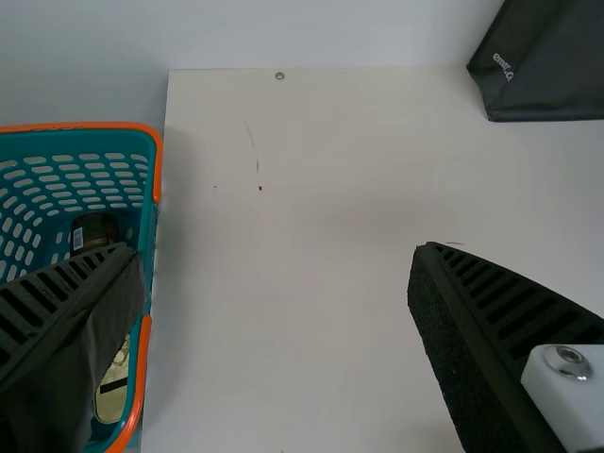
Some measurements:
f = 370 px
Find the distance between pixel <346, 54> and the camera. Round it.
Answer: 58 cm
Find the depth of pixel <378, 415>. Round it.
Answer: 37 cm
Could you work out the distance between pixel <198, 427> and pixel <545, 121>? Round it.
Answer: 64 cm
Which is farther from the spot the photo was taken from, pixel <352, 53> or pixel <71, 372>?
Answer: Pixel <352, 53>
Looking at this photo, what's the depth of pixel <397, 37>? Round it.
Answer: 56 cm
Tell me the distance from the camera to pixel <545, 121>. Round it.
Answer: 57 cm
